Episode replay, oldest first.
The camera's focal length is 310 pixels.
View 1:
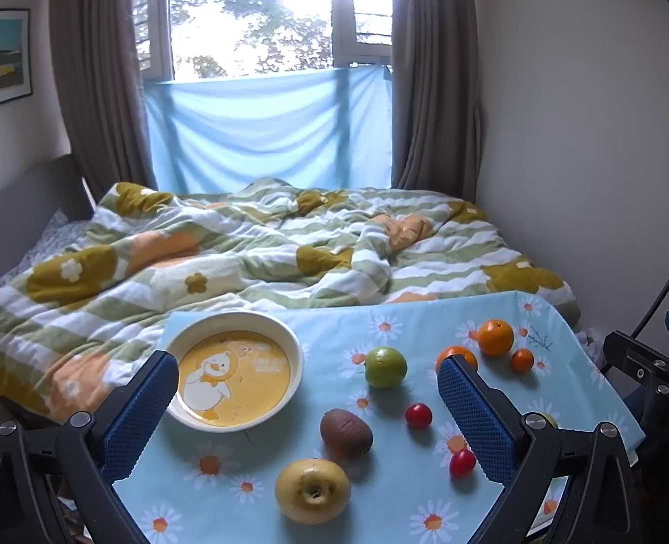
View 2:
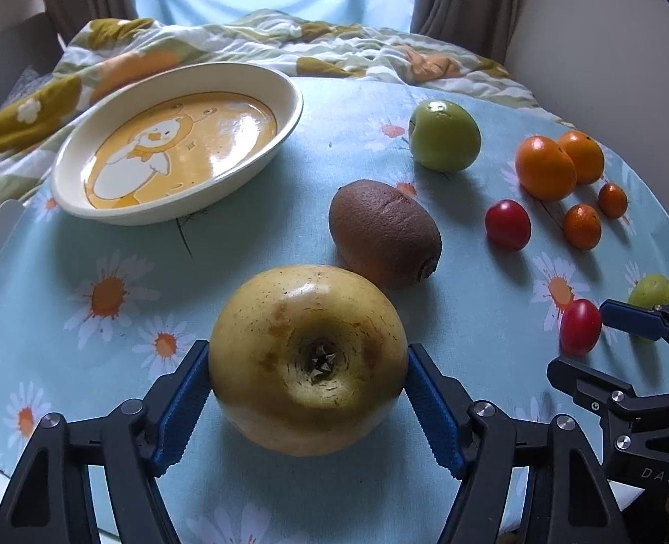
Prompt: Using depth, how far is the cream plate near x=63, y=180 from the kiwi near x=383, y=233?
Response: 220 millimeters

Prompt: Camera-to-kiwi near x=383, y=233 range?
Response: 137 millimeters

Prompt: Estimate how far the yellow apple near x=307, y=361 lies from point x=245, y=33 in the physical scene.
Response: 1043 millimeters

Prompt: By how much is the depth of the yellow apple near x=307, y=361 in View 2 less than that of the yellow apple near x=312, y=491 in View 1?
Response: 139 millimeters

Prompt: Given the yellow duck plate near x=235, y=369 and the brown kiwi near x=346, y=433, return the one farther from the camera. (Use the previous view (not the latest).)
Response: the yellow duck plate

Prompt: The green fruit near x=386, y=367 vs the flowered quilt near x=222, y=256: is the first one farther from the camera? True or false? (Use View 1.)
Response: false

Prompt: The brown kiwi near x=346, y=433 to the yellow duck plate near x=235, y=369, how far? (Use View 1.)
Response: 182 millimeters

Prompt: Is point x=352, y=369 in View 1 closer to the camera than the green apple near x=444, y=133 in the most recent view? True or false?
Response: false

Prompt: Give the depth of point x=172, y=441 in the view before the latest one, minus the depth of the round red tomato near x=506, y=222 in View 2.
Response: 129 millimeters

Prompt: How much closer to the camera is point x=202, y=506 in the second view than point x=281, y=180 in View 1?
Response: 1363 millimeters

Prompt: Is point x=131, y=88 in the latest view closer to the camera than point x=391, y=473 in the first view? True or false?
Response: true

